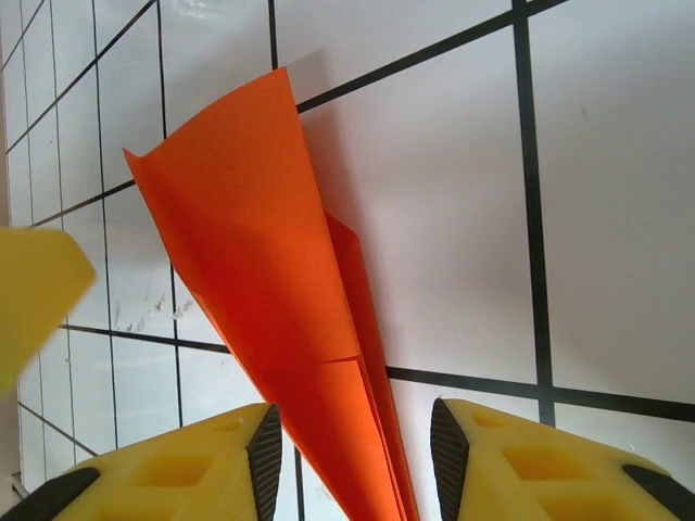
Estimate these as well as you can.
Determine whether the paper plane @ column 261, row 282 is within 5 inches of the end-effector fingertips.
yes

